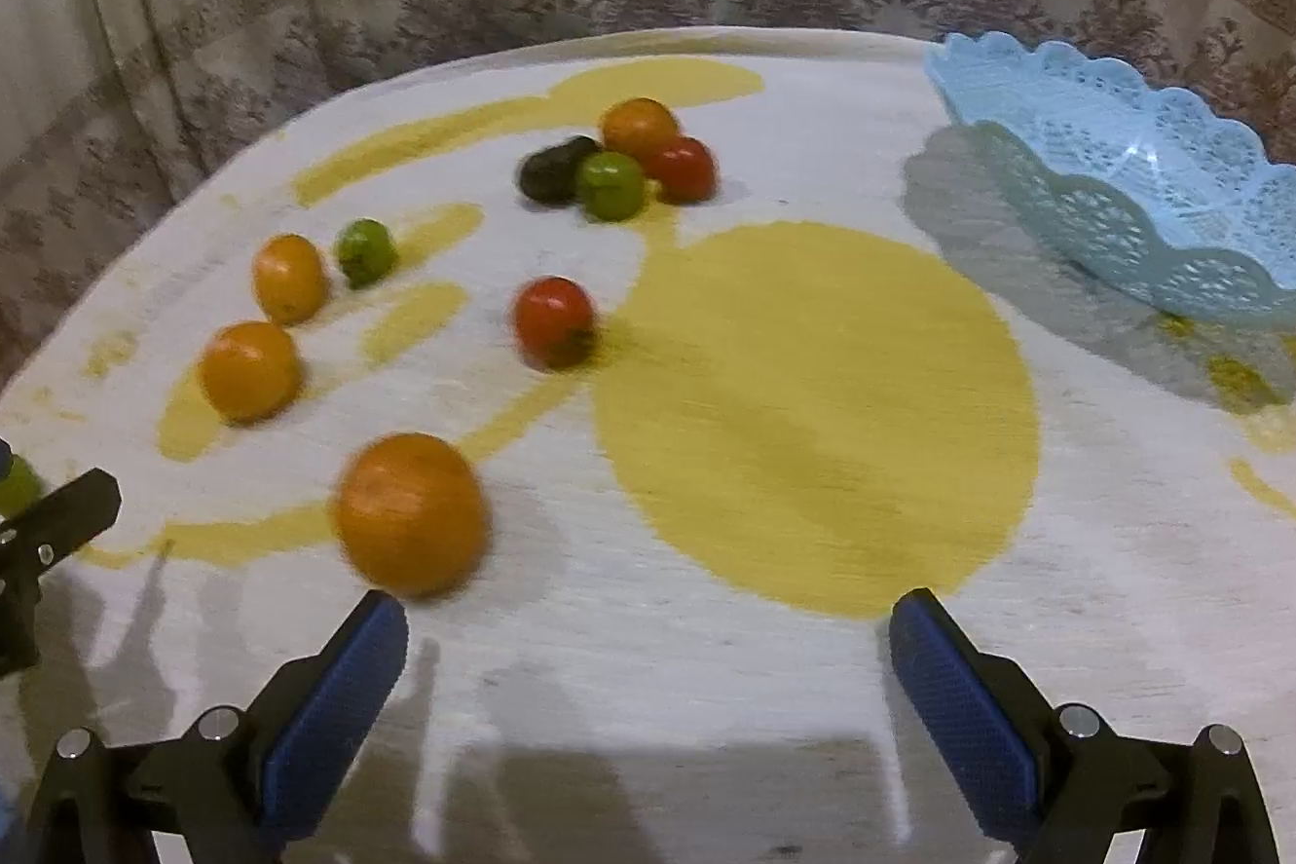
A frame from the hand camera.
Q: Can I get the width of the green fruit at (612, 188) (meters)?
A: 0.028 m
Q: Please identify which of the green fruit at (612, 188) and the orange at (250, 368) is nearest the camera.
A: the orange
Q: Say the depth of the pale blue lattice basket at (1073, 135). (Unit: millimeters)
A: 222 mm
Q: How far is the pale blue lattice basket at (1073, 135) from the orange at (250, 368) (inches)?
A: 15.1 in
